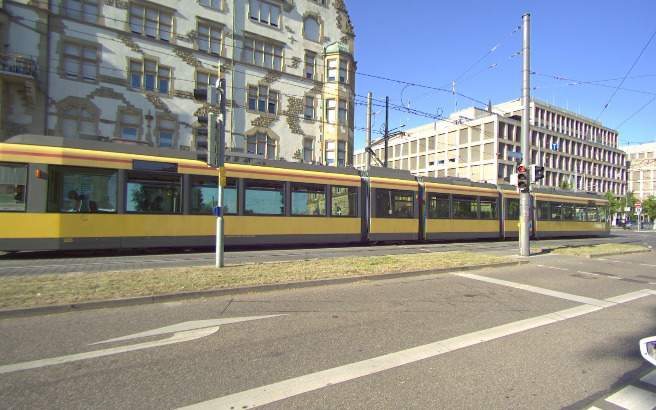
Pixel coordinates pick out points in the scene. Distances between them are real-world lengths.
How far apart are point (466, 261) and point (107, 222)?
10.2 m

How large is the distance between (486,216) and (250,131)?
18.1 metres

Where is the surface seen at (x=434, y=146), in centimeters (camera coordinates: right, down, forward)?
(2271, -1280, 7345)

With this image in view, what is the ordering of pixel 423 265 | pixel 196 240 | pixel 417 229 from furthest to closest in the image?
1. pixel 417 229
2. pixel 196 240
3. pixel 423 265

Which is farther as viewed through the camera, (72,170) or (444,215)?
(444,215)

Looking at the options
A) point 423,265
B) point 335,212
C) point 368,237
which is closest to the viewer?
point 423,265

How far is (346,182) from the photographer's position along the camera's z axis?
1420cm

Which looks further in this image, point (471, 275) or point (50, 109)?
point (50, 109)

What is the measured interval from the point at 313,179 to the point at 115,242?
690cm

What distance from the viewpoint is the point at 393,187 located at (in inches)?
618

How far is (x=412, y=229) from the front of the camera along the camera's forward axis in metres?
16.2

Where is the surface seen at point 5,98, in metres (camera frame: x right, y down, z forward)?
(-18.35, -5.93, 19.00)

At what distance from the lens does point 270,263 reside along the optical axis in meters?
7.83

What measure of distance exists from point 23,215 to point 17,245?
30.9 inches

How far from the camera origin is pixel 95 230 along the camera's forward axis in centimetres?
958

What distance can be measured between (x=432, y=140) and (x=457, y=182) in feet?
197

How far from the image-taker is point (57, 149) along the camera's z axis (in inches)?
364

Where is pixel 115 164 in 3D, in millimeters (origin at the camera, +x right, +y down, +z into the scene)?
(-6300, -1211, 9867)

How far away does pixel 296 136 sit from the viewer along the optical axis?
28.8 m

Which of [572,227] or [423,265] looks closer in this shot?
[423,265]

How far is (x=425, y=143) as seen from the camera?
249 ft

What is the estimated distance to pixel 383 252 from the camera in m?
10.4

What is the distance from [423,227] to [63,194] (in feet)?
46.1
